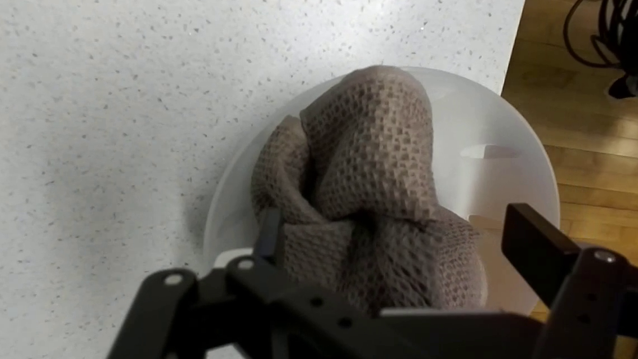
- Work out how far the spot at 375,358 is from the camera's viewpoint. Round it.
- It's roughly 7 centimetres from the lens.
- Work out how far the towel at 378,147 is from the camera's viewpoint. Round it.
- It's roughly 17 centimetres from the lens.
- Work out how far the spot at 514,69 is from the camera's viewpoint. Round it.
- It's roughly 116 centimetres from the lens.
